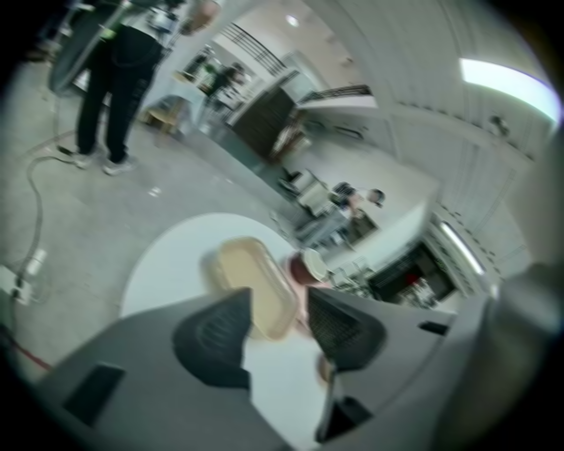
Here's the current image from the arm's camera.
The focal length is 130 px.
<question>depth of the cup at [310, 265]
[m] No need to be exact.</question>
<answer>0.3 m</answer>
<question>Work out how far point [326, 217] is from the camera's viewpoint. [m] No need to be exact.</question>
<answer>2.3 m</answer>
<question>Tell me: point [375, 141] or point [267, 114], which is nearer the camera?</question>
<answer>Point [375, 141]</answer>
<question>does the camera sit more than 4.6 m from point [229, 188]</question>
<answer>No</answer>
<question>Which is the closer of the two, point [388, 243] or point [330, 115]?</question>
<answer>Point [388, 243]</answer>
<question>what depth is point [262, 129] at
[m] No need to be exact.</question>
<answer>4.2 m</answer>
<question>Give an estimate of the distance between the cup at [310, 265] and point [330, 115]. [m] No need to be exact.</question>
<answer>5.8 m</answer>
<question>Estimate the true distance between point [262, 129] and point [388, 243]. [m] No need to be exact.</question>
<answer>5.3 m</answer>
